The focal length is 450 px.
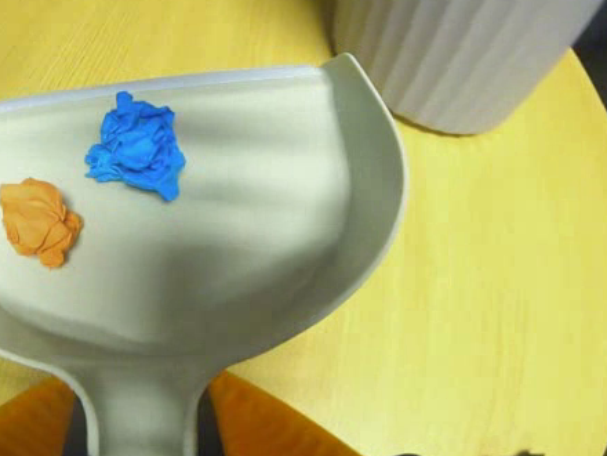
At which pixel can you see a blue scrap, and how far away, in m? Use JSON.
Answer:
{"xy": [135, 145], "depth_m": 0.161}

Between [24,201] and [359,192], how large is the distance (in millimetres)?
133

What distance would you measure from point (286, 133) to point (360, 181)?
3.9 cm

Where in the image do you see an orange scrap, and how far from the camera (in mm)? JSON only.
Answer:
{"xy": [39, 220], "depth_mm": 148}

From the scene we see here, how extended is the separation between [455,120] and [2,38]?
335 millimetres

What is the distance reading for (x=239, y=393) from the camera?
0.121 m

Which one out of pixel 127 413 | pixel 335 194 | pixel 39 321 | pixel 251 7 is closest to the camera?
pixel 127 413

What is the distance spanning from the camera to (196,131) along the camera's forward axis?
0.175 metres

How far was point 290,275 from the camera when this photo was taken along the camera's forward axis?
0.534ft

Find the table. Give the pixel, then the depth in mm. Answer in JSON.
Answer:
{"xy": [498, 319], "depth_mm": 229}

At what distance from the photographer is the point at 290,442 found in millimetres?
97

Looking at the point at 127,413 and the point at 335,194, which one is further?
the point at 335,194

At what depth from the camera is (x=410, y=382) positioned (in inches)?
8.06

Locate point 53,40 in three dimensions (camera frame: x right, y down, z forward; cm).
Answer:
(-17.4, -15.6, 25.6)

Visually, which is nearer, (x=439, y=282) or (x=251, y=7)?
(x=439, y=282)

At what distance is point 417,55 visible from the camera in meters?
0.238

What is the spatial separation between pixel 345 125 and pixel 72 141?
0.116 metres

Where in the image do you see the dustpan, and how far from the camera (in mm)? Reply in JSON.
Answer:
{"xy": [222, 223], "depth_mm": 170}

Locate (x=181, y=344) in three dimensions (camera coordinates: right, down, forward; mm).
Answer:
(-40, 47, 146)

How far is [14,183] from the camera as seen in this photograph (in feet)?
0.489

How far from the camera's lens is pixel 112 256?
0.157m
